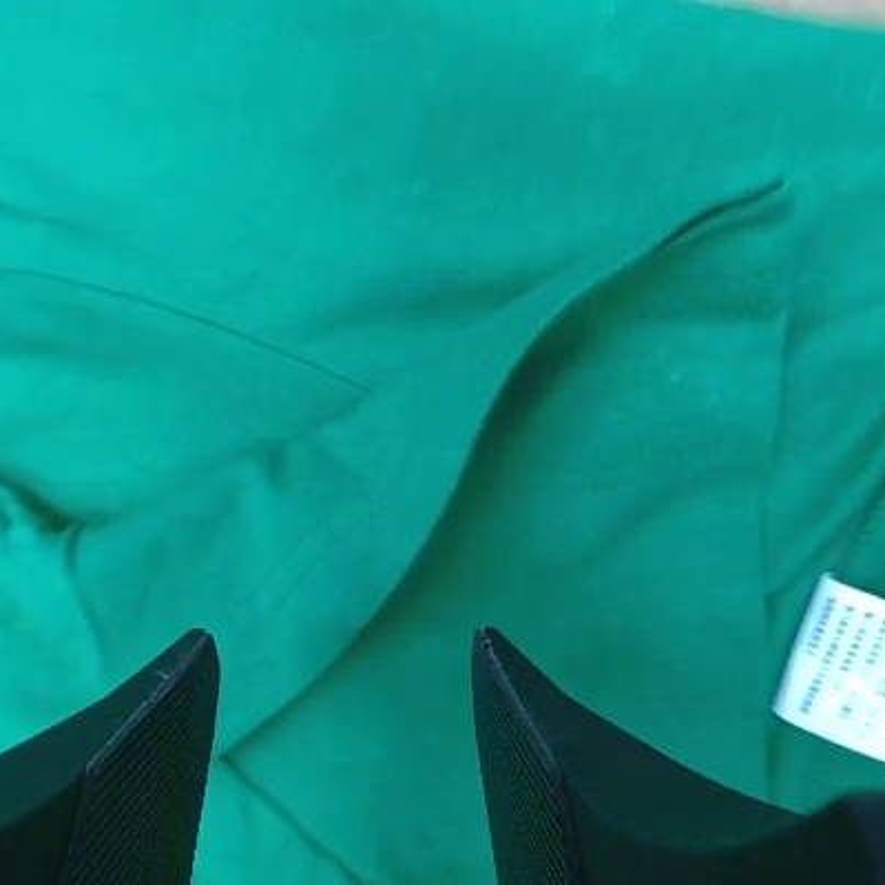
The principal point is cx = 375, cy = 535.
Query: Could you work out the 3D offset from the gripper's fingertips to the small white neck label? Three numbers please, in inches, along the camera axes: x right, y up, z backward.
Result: (4.1, -0.3, -0.6)
